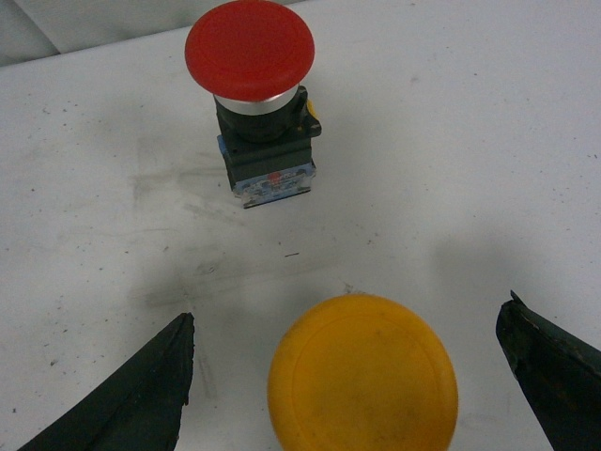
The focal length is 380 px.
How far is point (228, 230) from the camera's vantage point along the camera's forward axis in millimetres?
166

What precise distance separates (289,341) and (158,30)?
0.205m

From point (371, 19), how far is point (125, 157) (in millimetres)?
159

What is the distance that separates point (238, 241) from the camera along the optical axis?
0.539 feet

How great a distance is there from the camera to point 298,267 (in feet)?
0.524

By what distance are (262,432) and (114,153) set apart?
0.143m

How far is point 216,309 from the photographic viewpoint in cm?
15.2

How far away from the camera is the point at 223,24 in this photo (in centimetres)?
10.9

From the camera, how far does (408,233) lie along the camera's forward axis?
16.6cm

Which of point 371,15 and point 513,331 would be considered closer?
point 513,331

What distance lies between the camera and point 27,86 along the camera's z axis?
0.647 feet

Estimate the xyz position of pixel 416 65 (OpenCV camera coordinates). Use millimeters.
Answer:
(63, -91, 204)

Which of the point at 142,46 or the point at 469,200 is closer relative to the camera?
the point at 469,200

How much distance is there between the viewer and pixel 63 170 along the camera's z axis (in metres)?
0.177

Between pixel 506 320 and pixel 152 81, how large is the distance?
0.645 feet

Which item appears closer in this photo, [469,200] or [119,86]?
[469,200]

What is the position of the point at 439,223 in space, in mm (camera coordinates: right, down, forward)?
(62, -3, 168)

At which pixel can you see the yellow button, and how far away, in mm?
[363,371], 74 mm
